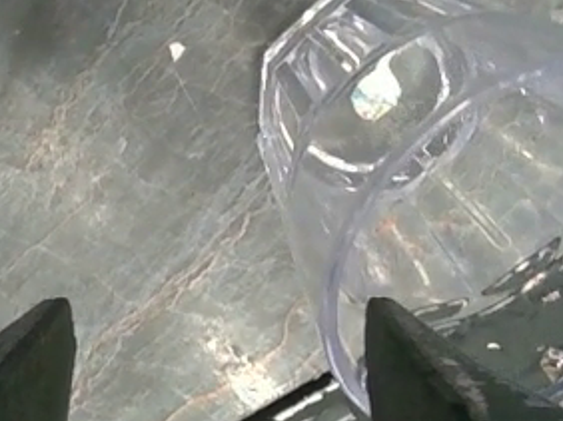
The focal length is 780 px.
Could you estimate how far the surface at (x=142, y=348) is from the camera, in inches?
Roughly 9.5 inches
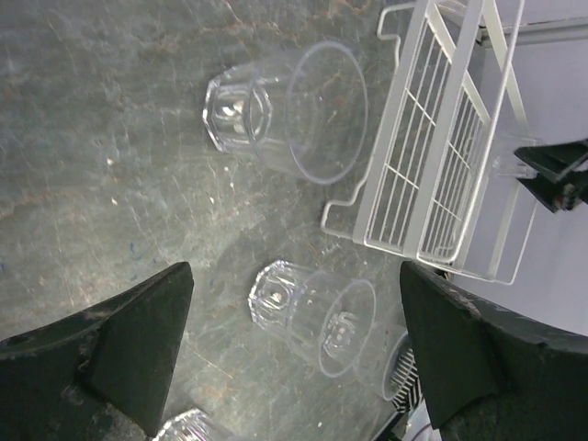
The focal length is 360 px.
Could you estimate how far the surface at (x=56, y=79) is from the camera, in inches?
Roughly 7.2 inches
